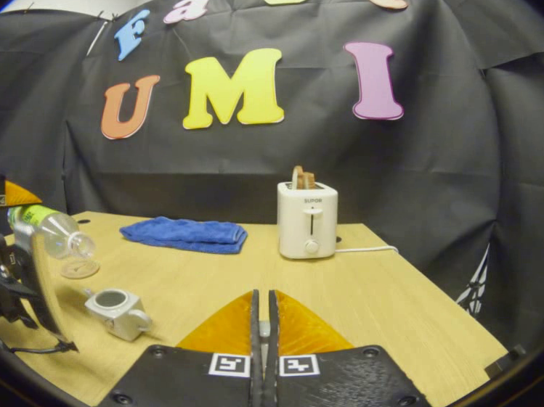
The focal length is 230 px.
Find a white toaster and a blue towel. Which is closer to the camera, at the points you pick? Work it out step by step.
White toaster: pixel (305, 204), depth ≈ 45.2 cm
Blue towel: pixel (202, 236), depth ≈ 54.7 cm
Compare the depths: 45.2 < 54.7
Closer to the camera: white toaster
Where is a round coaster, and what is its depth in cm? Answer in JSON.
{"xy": [79, 269], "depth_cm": 33.0}
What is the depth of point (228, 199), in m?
0.723
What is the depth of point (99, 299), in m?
0.192
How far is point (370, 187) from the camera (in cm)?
64.5
